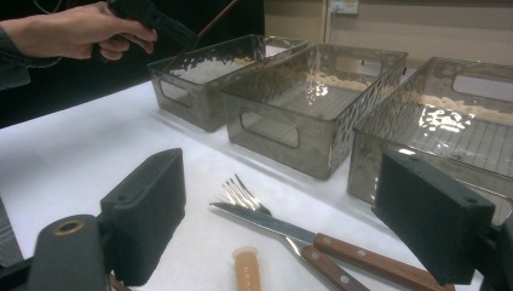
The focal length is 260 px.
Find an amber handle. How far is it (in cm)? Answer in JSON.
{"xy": [401, 273], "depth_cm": 18.8}
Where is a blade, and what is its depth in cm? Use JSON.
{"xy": [257, 218], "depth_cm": 24.3}
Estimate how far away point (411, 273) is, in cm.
18.8
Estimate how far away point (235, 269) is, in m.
0.202
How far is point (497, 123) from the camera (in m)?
0.361
